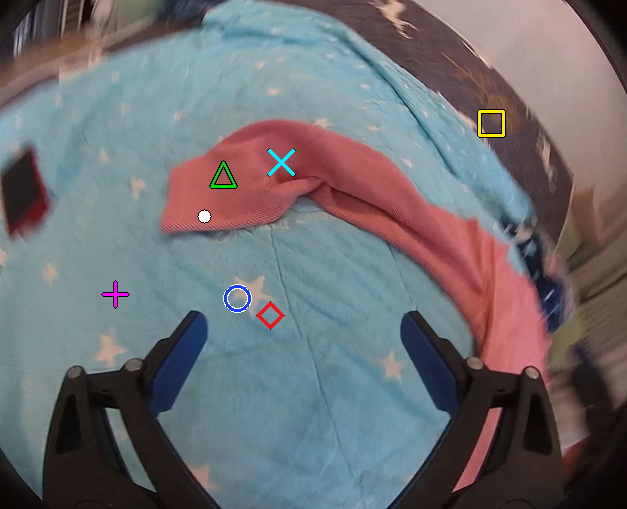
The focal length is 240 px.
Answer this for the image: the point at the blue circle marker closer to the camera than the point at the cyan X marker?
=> Yes
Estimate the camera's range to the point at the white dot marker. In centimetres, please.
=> 17.1 centimeters
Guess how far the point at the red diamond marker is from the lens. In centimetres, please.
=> 15.4 centimeters
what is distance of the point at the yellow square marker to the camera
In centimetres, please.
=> 56.8 centimeters
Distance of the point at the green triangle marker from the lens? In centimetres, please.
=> 18.5 centimeters
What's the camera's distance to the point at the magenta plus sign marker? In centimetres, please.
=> 13.6 centimeters
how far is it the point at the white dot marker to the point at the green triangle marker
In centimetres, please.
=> 4.1 centimeters
